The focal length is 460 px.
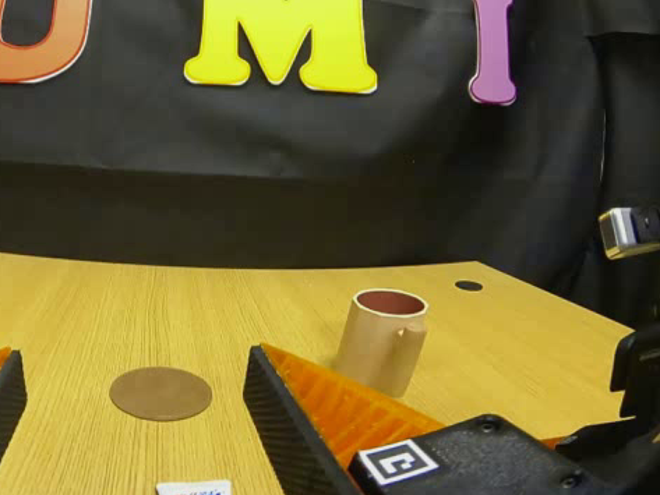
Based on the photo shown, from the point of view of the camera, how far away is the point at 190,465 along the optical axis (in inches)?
11.04

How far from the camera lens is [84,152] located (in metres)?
0.606

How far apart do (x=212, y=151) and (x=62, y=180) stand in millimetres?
260

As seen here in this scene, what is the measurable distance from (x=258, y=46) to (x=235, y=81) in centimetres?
8.5

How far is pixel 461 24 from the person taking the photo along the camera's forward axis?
2.679 ft

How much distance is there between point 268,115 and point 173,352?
0.483 m

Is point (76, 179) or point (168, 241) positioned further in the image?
point (168, 241)

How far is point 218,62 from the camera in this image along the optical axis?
2.194 ft

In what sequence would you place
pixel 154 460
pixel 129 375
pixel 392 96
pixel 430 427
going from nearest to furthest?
pixel 430 427, pixel 154 460, pixel 129 375, pixel 392 96

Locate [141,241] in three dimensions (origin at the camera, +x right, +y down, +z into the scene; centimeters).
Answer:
(-31.3, -0.6, 69.3)

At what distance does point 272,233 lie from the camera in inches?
30.59

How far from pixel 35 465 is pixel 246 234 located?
0.577m

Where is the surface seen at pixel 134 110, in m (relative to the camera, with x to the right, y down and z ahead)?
(-0.308, -0.251, 0.628)

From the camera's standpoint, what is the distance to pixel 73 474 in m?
0.231

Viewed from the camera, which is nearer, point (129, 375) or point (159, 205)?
point (129, 375)

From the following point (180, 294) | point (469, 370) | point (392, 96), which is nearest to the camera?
point (469, 370)

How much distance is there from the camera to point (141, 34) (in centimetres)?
60.3

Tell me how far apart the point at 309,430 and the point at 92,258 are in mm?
684

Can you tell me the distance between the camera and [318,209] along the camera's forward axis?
2.609 feet

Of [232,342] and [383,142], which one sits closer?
[232,342]

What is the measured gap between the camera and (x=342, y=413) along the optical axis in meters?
0.123

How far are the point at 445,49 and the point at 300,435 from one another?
2.927 ft

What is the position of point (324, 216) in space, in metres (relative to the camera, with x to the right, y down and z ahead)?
(-0.010, -0.062, 0.804)
